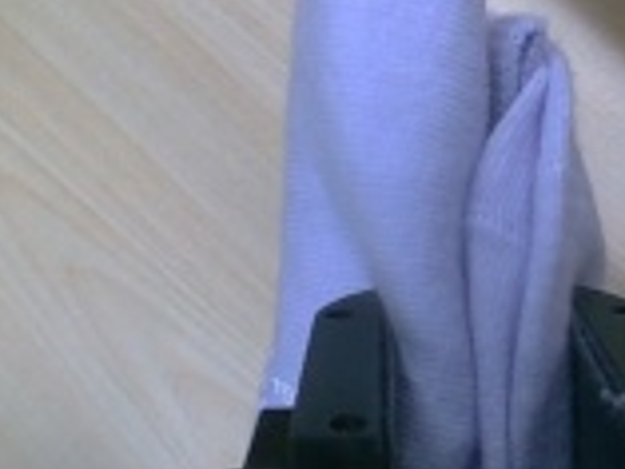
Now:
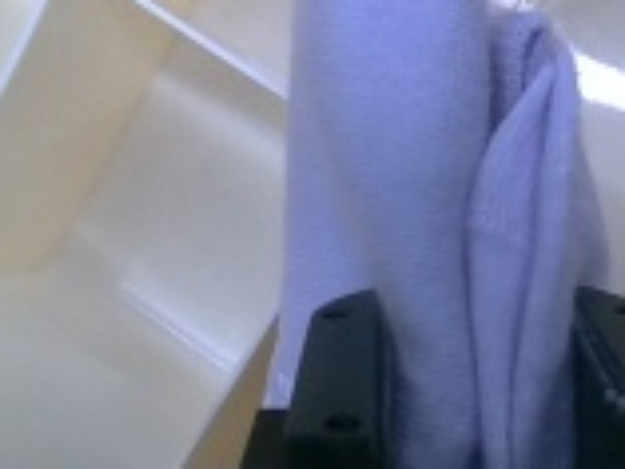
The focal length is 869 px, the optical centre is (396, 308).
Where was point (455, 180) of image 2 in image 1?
moved
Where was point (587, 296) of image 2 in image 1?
on the gripper
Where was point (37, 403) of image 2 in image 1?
out of view
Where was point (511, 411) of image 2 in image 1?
moved
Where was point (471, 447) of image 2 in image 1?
moved
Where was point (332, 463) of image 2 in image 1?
on the gripper
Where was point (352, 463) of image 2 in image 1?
on the gripper
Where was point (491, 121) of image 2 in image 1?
moved
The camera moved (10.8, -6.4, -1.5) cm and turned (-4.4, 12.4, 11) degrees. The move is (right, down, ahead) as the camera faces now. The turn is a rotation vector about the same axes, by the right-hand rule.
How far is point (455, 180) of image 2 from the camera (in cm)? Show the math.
Match in image 1: it moved, so can't triangulate
Depth ≈ 9.6 cm
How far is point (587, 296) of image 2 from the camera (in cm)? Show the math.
Match in image 1: it moves with the camera, so can't triangulate
Depth ≈ 10.4 cm
